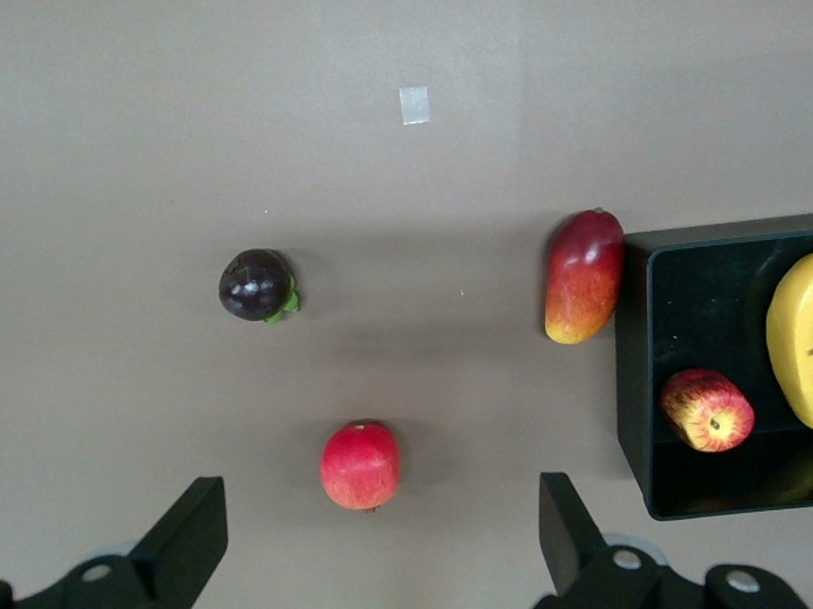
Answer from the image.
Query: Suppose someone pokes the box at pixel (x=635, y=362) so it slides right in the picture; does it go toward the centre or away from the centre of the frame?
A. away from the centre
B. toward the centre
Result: A.
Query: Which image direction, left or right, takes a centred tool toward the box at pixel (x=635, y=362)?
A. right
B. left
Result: A.
